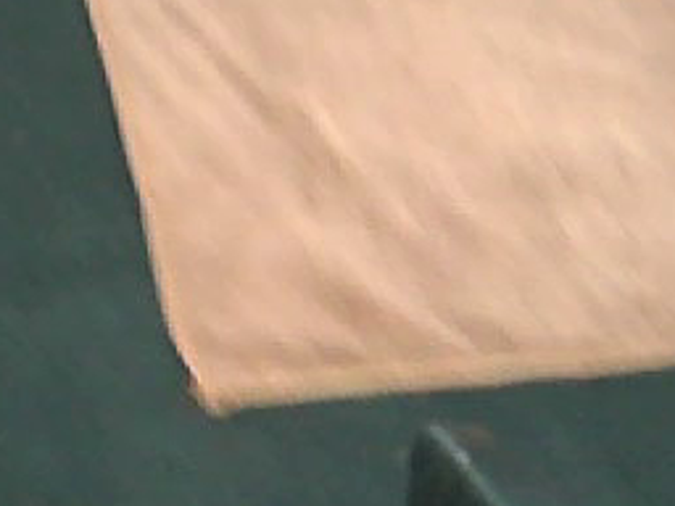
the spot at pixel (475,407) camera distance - 46.6 cm
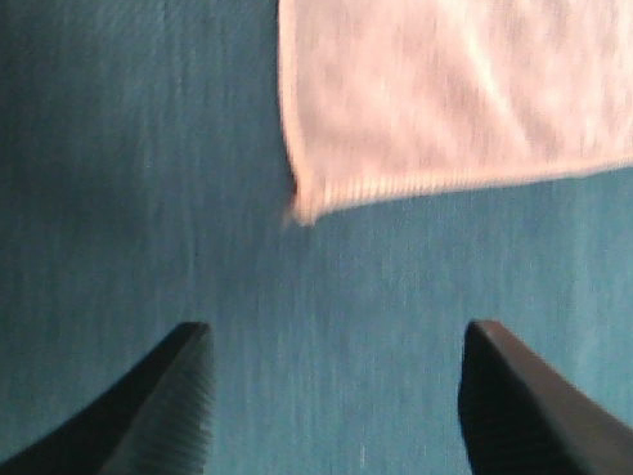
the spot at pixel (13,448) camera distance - 15.2 cm
